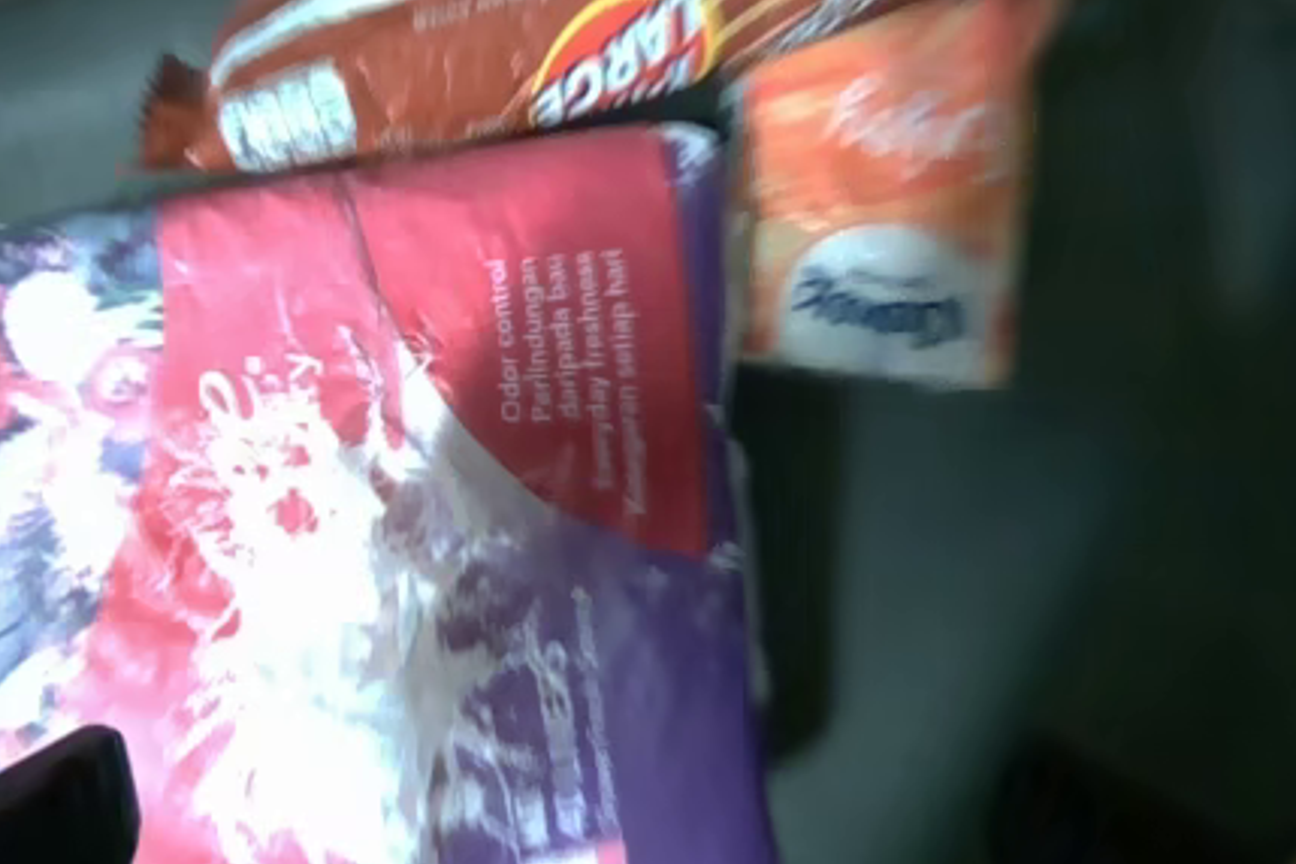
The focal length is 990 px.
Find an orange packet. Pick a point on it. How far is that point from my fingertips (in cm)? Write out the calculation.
Where the fingertips would meet: pixel (548, 789), depth ~ 9.5 cm
Orange packet: pixel (883, 113), depth ~ 15.8 cm
Ahead = object depth - fingertip depth = 15.8 - 9.5 = 6.3 cm
Right of the fingertips ~ 5.4 cm
Down from the fingertips ~ -8.7 cm
Total distance = sqrt(ahead**2 + right**2 + down**2) = sqrt(6.3**2 + 5.4**2 + (-8.7)**2) = 12.0 cm
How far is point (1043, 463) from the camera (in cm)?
19.8
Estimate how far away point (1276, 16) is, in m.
0.18
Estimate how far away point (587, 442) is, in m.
0.14
